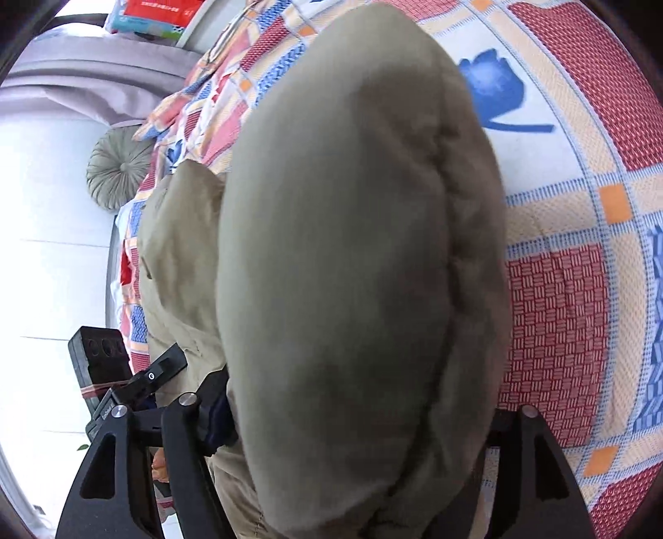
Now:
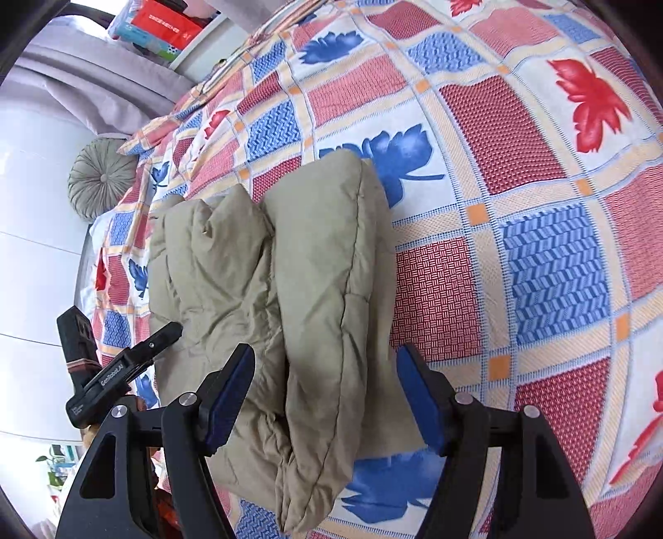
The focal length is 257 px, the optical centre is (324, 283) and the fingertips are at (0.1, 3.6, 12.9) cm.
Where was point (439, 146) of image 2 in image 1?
[532, 81]
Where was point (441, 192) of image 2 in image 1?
[554, 155]
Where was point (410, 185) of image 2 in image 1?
[500, 138]
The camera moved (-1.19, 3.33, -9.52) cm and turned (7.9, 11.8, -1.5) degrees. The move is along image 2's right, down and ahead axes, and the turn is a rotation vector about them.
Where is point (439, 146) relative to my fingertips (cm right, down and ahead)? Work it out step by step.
Match in image 1: (532, 81)
Lens distortion: too large to triangulate
Depth by eye ~ 17.2 cm
Right of the camera ~ 9.3 cm
Down from the camera ~ -11.2 cm
Offset = (right, down, depth) - fingertips = (9.3, -11.2, 17.2) - (0.1, 3.6, 12.9) = (9.2, -14.8, 4.3) cm
Between the fingers? no
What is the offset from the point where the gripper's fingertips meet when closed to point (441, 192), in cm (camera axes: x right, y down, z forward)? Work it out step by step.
Match in image 1: (554, 155)
Lens distortion: too large to triangulate
Depth by eye ~ 17.0 cm
Right of the camera ~ 8.8 cm
Down from the camera ~ -6.9 cm
Offset = (right, down, depth) - fingertips = (8.8, -6.9, 17.0) - (0.1, 3.6, 12.9) = (8.7, -10.5, 4.1) cm
Between the fingers? no
